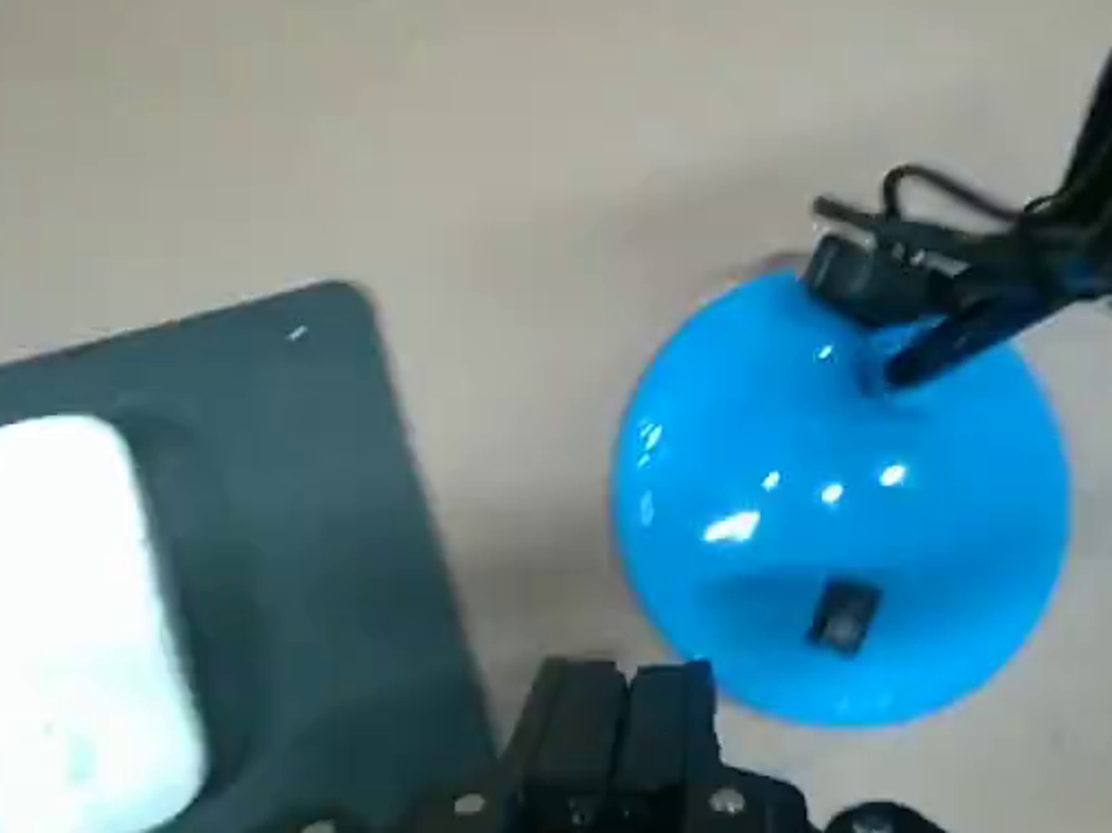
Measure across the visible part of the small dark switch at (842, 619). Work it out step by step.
Actual size ≈ 1.9 cm
Edge pixels: (832, 648), (857, 580)
Size in pixels = √((857 - 832)² + (648 - 580)²) = 72 px
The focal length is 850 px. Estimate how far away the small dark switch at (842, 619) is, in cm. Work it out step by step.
Depth = focal length · actual size / size in pixels = 850 · 1.9 / 72 = 22.4 cm
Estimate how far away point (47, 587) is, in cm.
20.9
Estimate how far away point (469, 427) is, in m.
0.249
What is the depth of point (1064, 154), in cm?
28.1
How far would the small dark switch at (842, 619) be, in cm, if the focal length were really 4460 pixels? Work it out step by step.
Depth = focal length · actual size / size in pixels = 4460 · 1.9 / 72 = 117.7 cm
